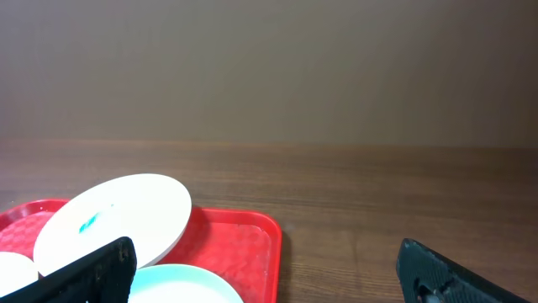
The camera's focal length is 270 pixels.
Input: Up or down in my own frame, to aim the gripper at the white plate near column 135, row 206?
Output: down
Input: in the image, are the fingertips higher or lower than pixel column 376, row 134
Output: lower
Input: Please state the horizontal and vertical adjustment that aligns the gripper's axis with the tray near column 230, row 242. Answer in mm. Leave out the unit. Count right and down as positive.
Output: [-47, 183]
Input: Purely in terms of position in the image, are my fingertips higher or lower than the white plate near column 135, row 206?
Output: lower
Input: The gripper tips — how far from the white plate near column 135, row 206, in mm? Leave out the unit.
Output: 370
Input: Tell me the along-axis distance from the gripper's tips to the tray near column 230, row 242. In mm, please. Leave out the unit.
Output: 198
